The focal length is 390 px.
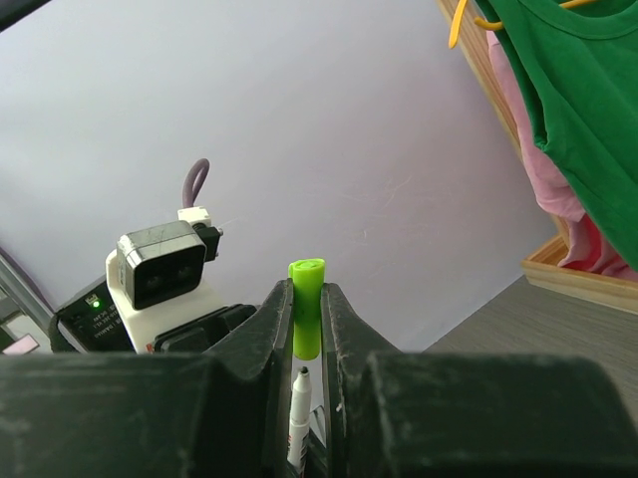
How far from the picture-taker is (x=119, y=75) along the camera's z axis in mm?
707

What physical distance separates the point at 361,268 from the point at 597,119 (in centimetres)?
49.5

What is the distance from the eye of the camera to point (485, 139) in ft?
2.705

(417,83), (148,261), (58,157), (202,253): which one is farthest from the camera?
(417,83)

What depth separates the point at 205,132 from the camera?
74.1 centimetres

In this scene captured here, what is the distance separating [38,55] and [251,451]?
86.7 centimetres

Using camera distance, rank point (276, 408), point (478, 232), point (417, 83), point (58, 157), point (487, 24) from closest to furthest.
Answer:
1. point (276, 408)
2. point (487, 24)
3. point (58, 157)
4. point (417, 83)
5. point (478, 232)

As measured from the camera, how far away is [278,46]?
741 millimetres

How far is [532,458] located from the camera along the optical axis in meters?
0.029

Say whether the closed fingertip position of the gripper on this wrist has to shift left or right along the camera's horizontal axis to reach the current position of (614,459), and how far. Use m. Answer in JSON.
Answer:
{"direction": "right", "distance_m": 0.025}

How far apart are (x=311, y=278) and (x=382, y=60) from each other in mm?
753

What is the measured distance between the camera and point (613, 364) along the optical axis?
1.681 feet

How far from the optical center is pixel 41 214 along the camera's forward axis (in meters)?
0.715

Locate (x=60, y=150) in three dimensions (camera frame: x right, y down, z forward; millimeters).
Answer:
(-462, -169, 707)

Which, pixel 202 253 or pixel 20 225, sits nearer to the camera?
pixel 202 253

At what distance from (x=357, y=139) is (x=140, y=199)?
0.437 meters

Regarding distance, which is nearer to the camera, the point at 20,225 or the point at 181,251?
the point at 181,251

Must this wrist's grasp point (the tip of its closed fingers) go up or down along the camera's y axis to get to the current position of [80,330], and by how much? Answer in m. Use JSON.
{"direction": "down", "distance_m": 0.040}

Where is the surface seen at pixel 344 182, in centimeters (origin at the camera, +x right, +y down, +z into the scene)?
(6.2, -12.3, 79.3)

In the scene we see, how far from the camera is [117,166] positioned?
72.4 centimetres

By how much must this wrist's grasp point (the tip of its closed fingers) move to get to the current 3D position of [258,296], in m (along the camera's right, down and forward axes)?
(-0.109, 0.089, 0.646)

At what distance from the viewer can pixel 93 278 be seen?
74.2cm

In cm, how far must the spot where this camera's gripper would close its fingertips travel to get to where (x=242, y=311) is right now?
9.6

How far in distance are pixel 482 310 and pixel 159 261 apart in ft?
2.421

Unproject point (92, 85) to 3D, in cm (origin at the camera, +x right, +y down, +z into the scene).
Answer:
(-40.1, -28.7, 70.3)

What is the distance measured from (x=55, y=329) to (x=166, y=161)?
0.535m
